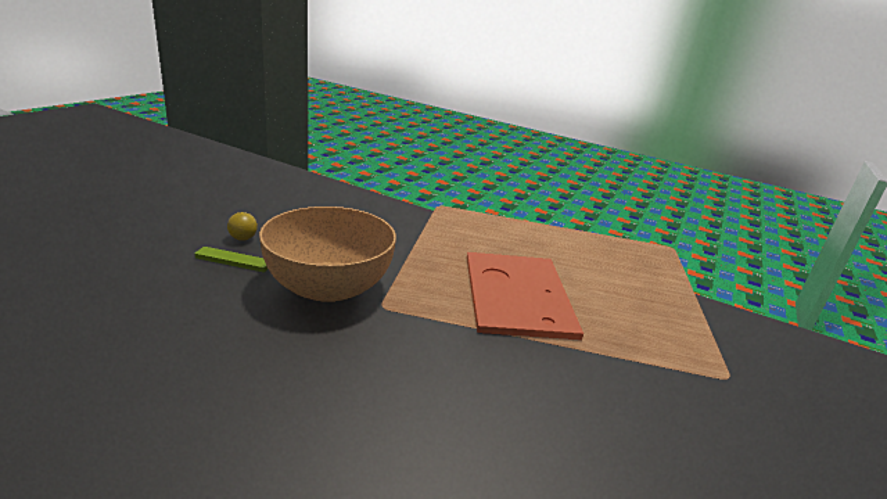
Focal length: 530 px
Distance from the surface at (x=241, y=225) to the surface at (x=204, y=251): 2.6 inches
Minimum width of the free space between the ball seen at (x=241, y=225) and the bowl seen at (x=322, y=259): 3.3 inches
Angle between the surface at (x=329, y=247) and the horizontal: 50 degrees
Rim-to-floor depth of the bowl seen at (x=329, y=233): 2.8 inches
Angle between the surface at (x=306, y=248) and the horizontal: 51 degrees
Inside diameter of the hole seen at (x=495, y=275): 1.6 inches
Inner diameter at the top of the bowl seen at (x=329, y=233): 6.6 inches
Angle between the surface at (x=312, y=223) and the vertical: 11 degrees
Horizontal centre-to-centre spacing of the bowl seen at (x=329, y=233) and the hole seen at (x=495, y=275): 9.5 inches
